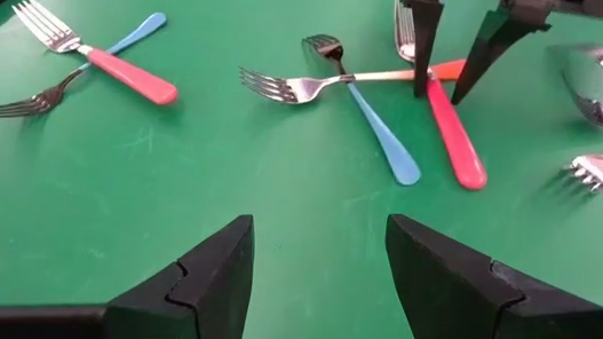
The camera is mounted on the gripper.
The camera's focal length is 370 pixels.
The image puts the point at [291, 265] at a depth of nine inches.
Comparing the point at [506, 214] with the point at [442, 83], the object at greater depth is the point at [442, 83].
The nearer to the camera, of the point at [507, 294] and the point at [553, 188], is the point at [507, 294].
The scene depth at the point at [191, 85] is twelve inches.
The distance between the lens and the point at [509, 259] is nine inches.
